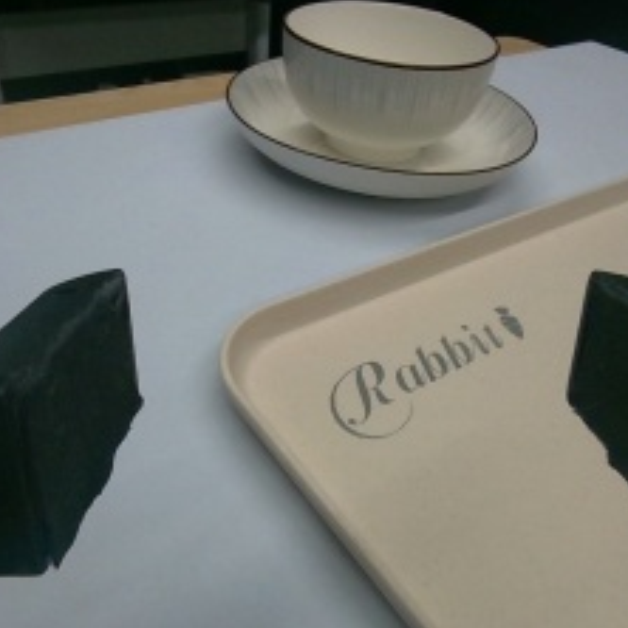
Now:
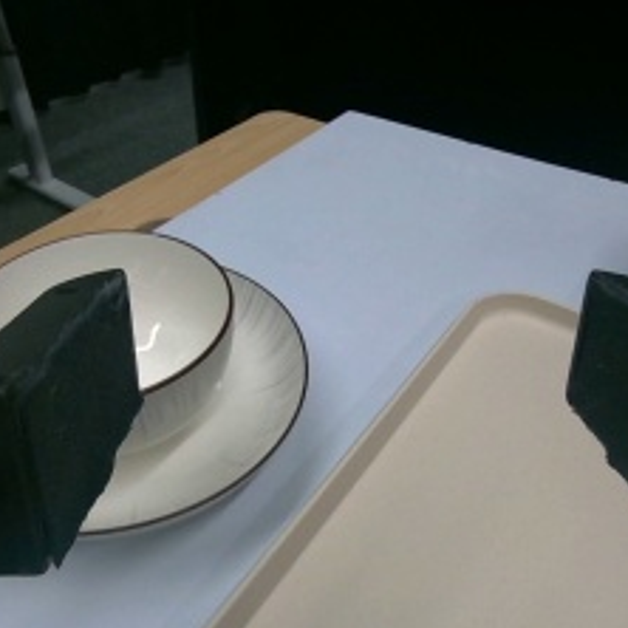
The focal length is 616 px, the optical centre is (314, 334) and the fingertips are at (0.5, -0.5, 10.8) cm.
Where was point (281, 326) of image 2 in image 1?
[517, 119]
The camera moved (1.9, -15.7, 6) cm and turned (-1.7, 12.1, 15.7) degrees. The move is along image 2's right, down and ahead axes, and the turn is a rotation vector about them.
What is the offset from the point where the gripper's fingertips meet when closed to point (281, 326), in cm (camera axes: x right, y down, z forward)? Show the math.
Match in image 1: (517, 119)
Lens distortion: small
With the camera's turn undone = (517, 119) rotated by (1.7, -12.1, -15.7) degrees = (318, 78)
Disparity in y = 78 - 326 = -248 px
Pixels from centre = 78 - 334 = -256 px
Depth = (focal length * move down - pixels from centre * move ahead) / disparity = (616 * (-15.7) - (-256) * 6) / (-248) = (-9671.2 - (-1536)) / (-248) = -8135.2 / (-248) = 32.8 cm
Right of the camera = (x - centre x) * depth / focal length = (281 - 314) * 32.8 / 616 = -1.8 cm
Down from the camera = (y - centre y) * depth / focal length = (326 - 334) * 32.8 / 616 = -0.4 cm
Offset = (right, down, depth) - fingertips = (-1.8, -0.4, 32.8) - (0.5, -0.5, 10.8) = (-2.3, 0.1, 22.0) cm
Would the fingertips close on that exact spot? no
